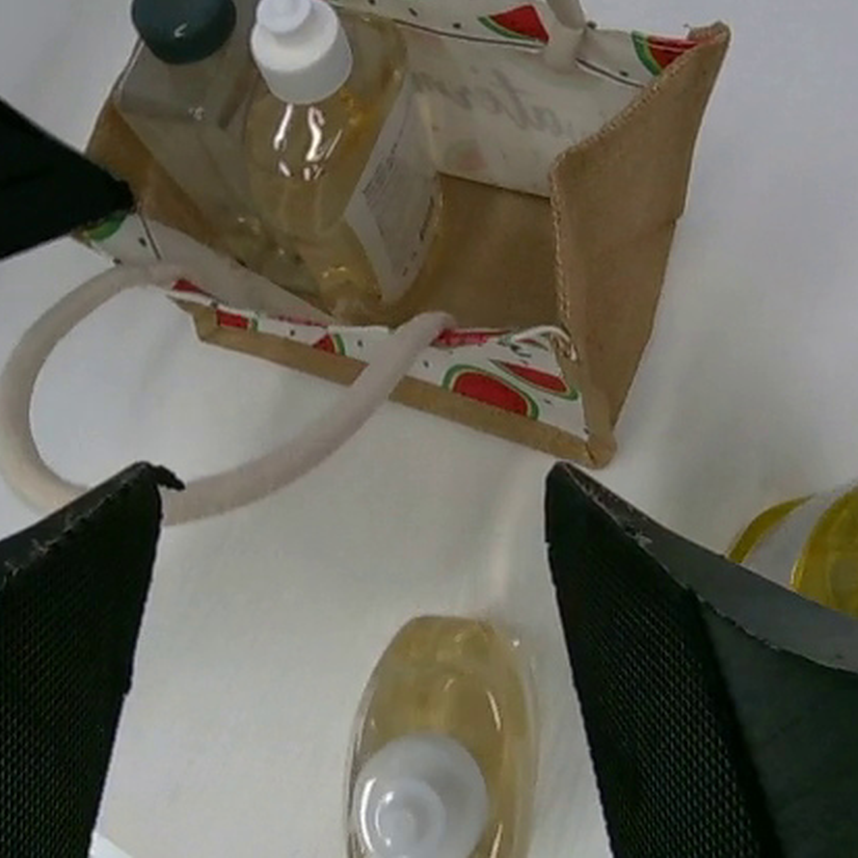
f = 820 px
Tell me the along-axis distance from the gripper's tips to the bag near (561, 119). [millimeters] 210 mm
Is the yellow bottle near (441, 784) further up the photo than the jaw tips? No
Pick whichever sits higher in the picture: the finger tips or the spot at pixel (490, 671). The finger tips
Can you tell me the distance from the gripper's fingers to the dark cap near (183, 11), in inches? 8.0 in
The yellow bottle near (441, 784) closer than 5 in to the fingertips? Yes
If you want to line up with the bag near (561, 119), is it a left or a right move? Right
